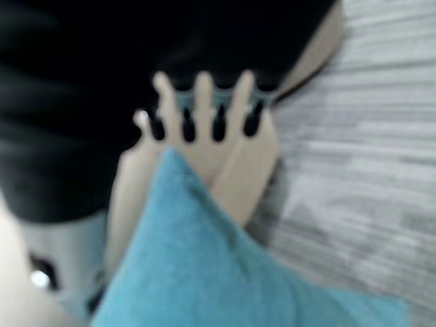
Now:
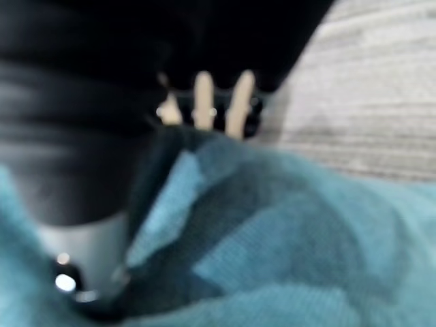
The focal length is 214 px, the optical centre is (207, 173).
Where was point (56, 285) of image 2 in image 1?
on the gripper
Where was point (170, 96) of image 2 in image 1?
on the gripper
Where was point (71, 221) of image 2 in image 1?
on the gripper
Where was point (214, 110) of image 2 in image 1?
on the gripper
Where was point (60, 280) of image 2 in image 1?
on the gripper
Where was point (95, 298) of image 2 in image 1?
on the gripper
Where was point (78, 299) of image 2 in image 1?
on the gripper
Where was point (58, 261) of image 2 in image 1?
on the gripper
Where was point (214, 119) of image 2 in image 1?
on the gripper
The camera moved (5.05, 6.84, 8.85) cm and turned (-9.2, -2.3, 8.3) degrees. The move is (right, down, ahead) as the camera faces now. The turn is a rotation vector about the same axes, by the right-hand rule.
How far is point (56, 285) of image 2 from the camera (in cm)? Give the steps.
Same point in image 1: it moves with the camera, so can't triangulate
Depth by eye ≈ 6.9 cm
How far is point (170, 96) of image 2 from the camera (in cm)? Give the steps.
Same point in image 1: it moves with the camera, so can't triangulate
Depth by eye ≈ 12.7 cm
